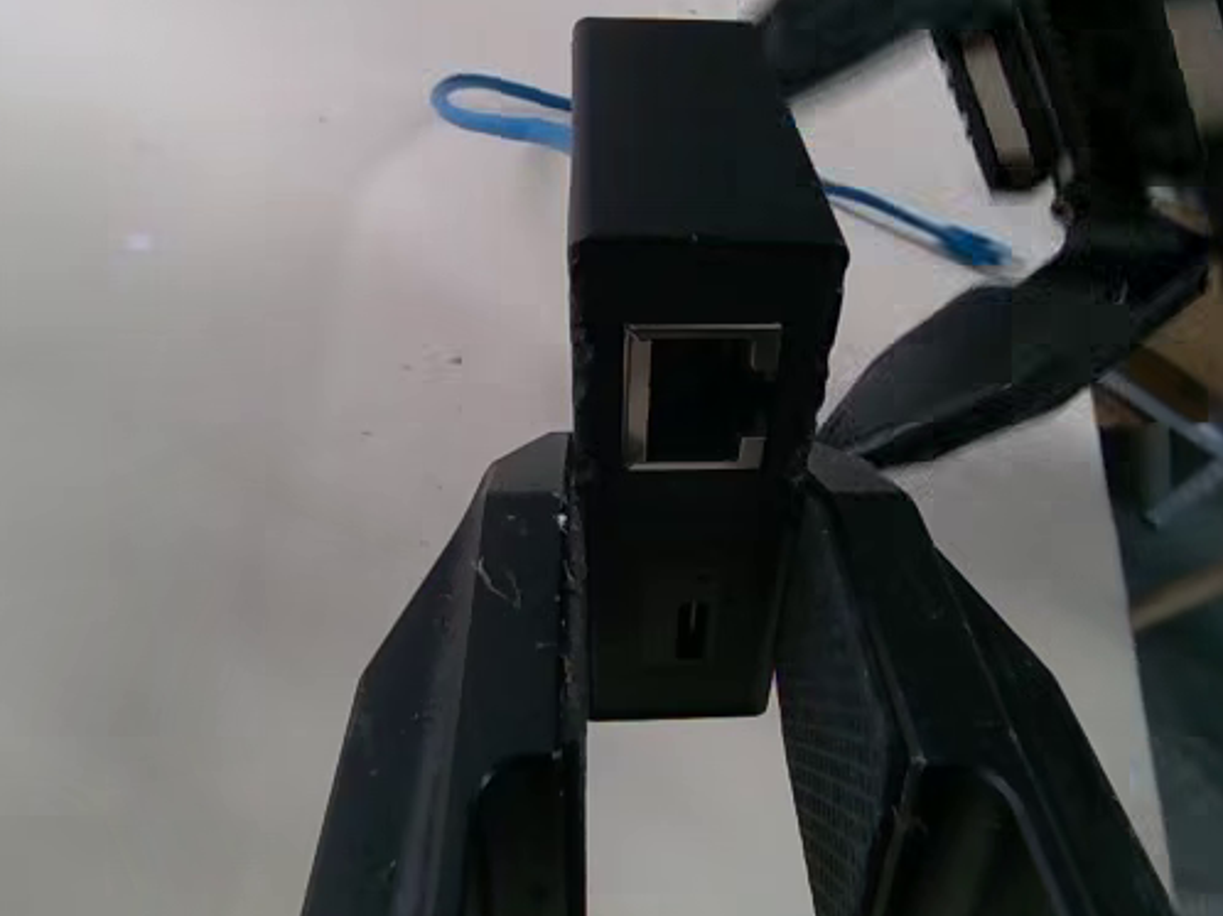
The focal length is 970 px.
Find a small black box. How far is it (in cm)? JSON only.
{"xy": [708, 254], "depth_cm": 7.3}
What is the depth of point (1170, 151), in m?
0.139
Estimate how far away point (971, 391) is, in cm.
13.3
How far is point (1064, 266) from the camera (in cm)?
15.1
